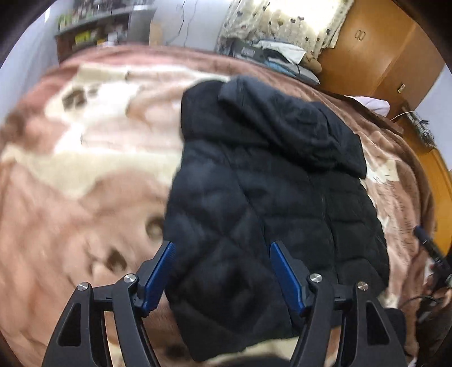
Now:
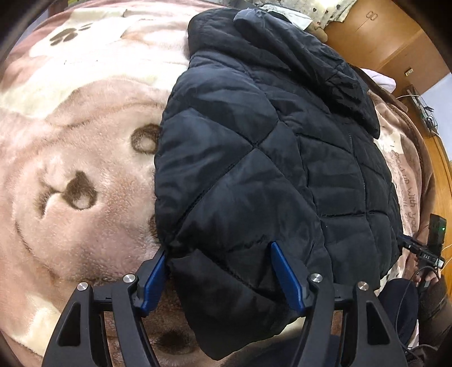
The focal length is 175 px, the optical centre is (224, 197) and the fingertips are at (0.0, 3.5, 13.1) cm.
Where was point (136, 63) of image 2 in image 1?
[141, 154]
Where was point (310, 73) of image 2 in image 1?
[285, 145]
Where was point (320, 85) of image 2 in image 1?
[295, 154]
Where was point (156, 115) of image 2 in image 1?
[160, 208]
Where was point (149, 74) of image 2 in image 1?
[152, 167]
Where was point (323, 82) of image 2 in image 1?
[297, 152]
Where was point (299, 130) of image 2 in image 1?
[264, 213]
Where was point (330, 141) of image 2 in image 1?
[294, 214]
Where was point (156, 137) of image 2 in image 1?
[162, 226]
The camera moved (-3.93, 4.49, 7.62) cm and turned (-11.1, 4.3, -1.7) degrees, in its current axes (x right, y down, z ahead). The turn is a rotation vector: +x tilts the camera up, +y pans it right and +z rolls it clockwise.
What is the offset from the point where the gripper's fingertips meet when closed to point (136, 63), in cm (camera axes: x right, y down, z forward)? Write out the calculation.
Match in image 1: (141, 154)
Lens distortion: too large to triangulate
Depth ≈ 14.6 cm
Right of the camera ≈ -11.0 cm
Down from the camera ≈ -16.7 cm
From the fingertips = (right, down, depth) − fingertips = (-11.0, -16.7, 14.6) − (0.0, 3.5, 13.1) = (-11.0, -20.2, 1.5) cm
Between the fingers? no
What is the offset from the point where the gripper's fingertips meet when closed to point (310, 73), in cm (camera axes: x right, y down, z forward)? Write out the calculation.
Match in image 1: (285, 145)
Lens distortion: too large to triangulate
Depth ≈ 18.8 cm
Right of the camera ≈ 12.9 cm
Down from the camera ≈ -18.8 cm
From the fingertips = (right, down, depth) − fingertips = (12.9, -18.8, 18.8) − (0.0, 3.5, 13.1) = (12.9, -22.3, 5.7) cm
Between the fingers? no
